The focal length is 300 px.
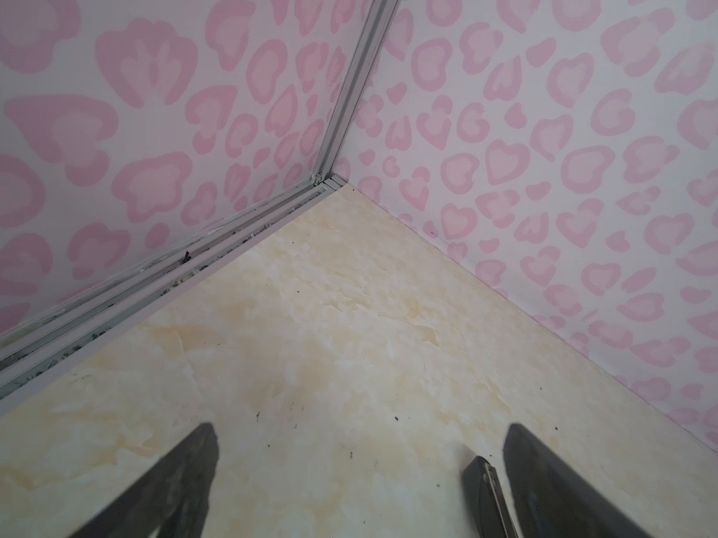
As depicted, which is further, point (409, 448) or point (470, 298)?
point (470, 298)

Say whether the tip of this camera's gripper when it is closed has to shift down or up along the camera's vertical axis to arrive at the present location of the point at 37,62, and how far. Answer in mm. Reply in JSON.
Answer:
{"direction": "up", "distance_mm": 176}

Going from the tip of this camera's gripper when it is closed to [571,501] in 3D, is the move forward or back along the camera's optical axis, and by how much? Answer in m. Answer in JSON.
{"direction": "back", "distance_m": 0.029}

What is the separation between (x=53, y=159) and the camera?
23.1cm

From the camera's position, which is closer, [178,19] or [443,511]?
[178,19]

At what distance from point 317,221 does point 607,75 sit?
0.473 metres

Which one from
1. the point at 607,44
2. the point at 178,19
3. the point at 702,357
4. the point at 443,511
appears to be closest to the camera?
the point at 178,19

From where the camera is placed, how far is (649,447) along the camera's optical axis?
1.624 feet

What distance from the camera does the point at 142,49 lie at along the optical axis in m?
0.243

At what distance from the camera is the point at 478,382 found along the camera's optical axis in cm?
42.4

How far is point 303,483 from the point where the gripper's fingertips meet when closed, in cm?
20.7

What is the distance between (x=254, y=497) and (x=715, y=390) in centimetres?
80.7

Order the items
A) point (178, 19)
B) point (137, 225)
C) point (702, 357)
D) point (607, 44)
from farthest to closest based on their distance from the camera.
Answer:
1. point (702, 357)
2. point (607, 44)
3. point (137, 225)
4. point (178, 19)

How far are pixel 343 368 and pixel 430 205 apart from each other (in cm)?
39.4

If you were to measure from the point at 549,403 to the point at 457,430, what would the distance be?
0.201 m

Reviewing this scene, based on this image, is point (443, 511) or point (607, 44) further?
point (607, 44)

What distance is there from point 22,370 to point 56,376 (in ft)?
0.121

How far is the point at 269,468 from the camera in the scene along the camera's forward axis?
253 mm

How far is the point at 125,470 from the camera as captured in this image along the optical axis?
0.704 feet

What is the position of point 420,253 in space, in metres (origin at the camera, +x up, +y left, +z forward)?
(0.028, -0.116, 0.577)

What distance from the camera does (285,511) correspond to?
0.784 ft

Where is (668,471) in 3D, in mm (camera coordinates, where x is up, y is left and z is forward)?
(-297, -487, 476)

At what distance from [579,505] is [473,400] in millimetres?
369

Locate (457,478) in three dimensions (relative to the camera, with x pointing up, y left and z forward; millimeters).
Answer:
(-207, -105, 319)

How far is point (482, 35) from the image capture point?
0.471 meters

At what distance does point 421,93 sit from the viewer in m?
0.539

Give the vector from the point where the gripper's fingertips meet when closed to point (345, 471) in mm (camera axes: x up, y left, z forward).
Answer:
(-123, 11, 182)
